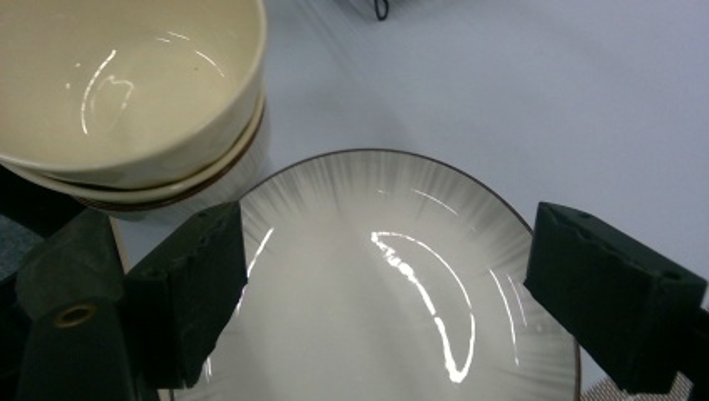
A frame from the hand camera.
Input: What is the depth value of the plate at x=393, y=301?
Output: approx. 19.4 centimeters
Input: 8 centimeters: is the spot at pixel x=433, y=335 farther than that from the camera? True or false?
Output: true
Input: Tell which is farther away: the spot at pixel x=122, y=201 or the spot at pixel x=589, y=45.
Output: the spot at pixel x=589, y=45
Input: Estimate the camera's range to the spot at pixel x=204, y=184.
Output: approx. 17.2 centimeters
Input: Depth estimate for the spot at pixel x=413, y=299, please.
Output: approx. 19.4 centimeters
